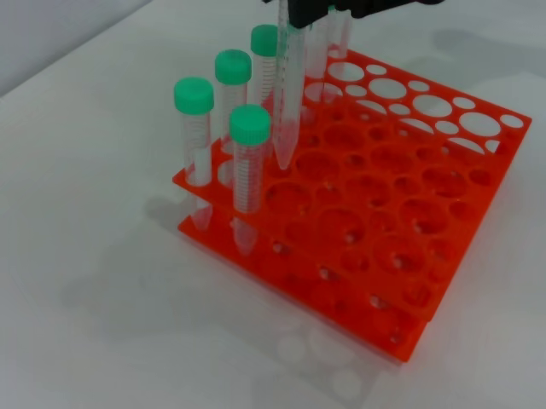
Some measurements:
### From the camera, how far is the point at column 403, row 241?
Maybe 30 cm.

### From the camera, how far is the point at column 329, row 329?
Maybe 31 cm.

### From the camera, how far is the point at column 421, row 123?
Maybe 41 cm.

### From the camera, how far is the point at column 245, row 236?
Maybe 31 cm.

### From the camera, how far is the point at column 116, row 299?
Maybe 31 cm.

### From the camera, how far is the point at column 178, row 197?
Maybe 37 cm.

